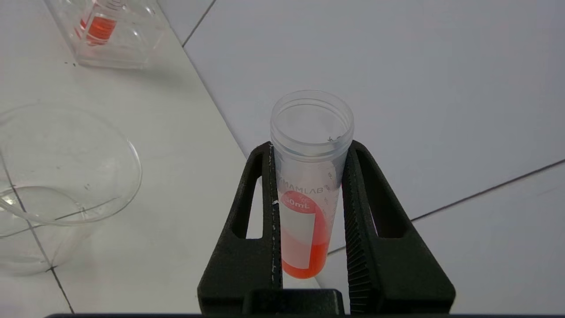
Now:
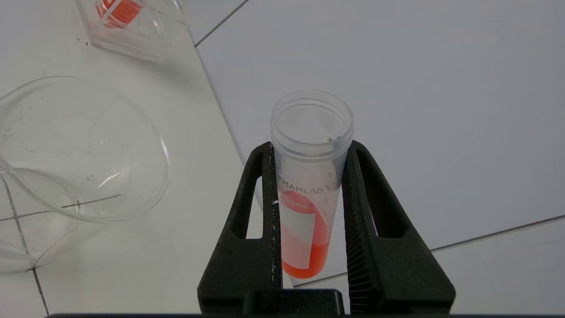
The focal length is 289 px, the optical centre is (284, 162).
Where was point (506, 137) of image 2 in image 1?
[492, 88]
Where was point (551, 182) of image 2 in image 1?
[544, 129]
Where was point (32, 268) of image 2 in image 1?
[51, 268]
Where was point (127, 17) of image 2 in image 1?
[105, 33]
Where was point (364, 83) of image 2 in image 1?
[342, 55]
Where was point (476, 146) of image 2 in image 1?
[462, 102]
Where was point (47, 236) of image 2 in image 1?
[59, 241]
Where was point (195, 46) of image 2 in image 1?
[182, 45]
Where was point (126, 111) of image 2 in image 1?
[96, 125]
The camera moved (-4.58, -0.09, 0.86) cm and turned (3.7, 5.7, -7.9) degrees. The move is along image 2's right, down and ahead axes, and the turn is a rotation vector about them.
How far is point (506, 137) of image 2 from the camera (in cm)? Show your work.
Match in image 1: (492, 88)
Lens distortion: small
With the camera's turn undone = (492, 88) rotated by (-3.7, -5.7, 7.9) degrees = (455, 137)
Shift in x = 455 - 506 = -51 px
Pixels from centre = 455 - 284 = 171 px
Depth = (focal length * move right - pixels from centre * move ahead) / shift = (289 * (-4.58) - 171 * 0.86) / (-51) = (-1323.62 - 147.06) / (-51) = -1470.68 / (-51) = 28.8 cm
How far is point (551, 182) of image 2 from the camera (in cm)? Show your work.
Match in image 1: (544, 129)
Lens distortion: small
With the camera's turn undone = (544, 129) rotated by (-3.7, -5.7, 7.9) degrees = (496, 181)
Shift in x = 496 - 551 = -55 px
Pixels from centre = 496 - 284 = 212 px
Depth = (focal length * move right - pixels from centre * move ahead) / shift = (289 * (-4.58) - 212 * 0.86) / (-55) = (-1323.62 - 182.32) / (-55) = -1505.94 / (-55) = 27.4 cm
